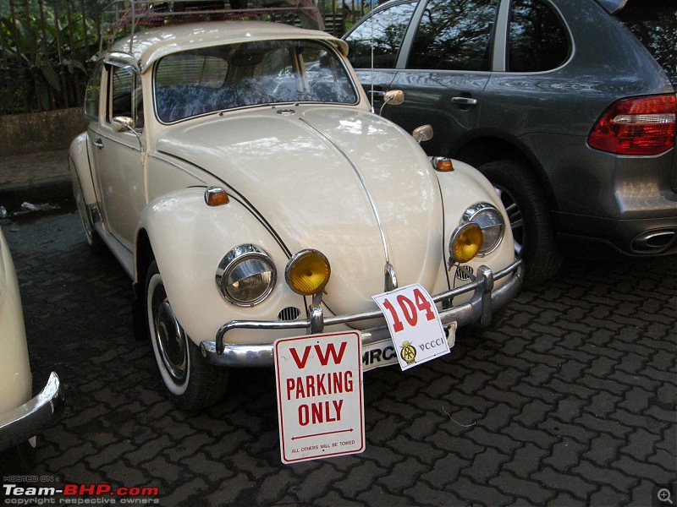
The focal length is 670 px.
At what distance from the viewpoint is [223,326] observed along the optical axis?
274 cm

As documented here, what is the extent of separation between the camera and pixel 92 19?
9.55 m

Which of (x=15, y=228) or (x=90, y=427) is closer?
(x=90, y=427)

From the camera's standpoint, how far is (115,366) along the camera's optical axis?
12.5 ft

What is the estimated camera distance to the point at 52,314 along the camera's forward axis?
4508mm

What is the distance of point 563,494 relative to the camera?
2.72 meters

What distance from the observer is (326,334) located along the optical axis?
2697mm

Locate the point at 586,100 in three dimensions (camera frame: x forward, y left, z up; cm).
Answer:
(392, -145, 89)

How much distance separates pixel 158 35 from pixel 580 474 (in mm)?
3499

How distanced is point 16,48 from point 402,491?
8.04m

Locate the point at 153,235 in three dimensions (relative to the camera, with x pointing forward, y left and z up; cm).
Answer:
(309, 85, 8)

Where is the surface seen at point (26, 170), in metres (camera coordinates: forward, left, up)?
(8.08, 3.74, 1.00)

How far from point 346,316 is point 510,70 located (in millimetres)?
2550

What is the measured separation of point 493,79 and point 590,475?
9.05 feet

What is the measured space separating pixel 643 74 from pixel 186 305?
2.81 m

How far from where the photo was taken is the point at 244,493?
9.16ft

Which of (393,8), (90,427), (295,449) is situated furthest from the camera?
(393,8)

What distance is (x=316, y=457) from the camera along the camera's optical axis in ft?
9.18

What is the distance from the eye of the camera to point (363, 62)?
589cm

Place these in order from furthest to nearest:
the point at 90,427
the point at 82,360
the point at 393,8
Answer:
1. the point at 393,8
2. the point at 82,360
3. the point at 90,427

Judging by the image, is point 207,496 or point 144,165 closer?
point 207,496

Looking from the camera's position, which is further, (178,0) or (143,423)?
(178,0)

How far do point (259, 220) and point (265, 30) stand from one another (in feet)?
5.81
